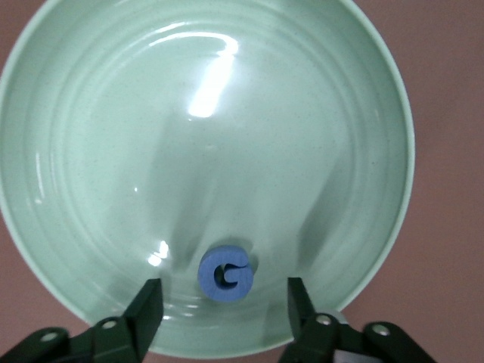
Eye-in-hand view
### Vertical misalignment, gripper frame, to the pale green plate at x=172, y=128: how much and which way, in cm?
up by 8.9

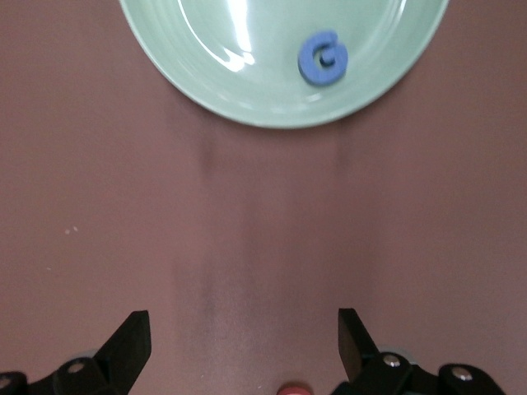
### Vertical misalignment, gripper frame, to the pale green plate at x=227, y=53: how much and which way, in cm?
up by 15.0

